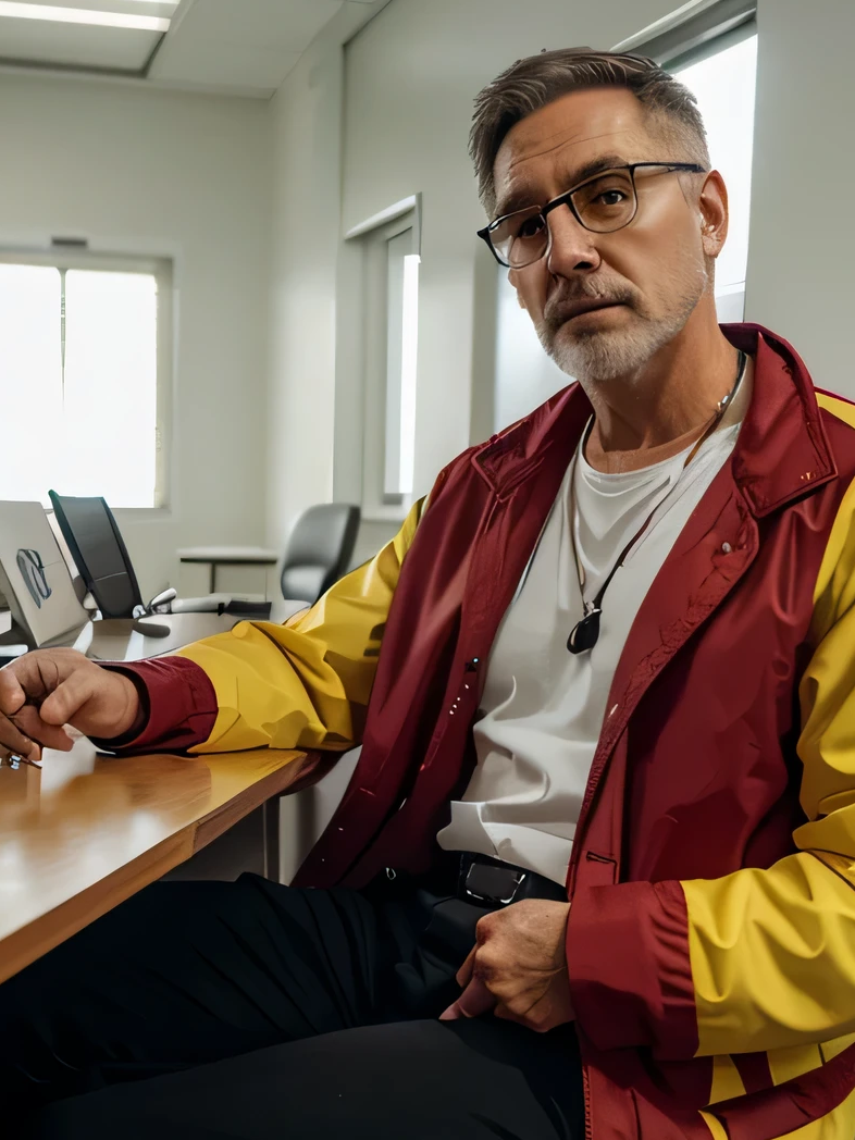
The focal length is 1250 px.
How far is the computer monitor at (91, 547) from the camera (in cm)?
331.6
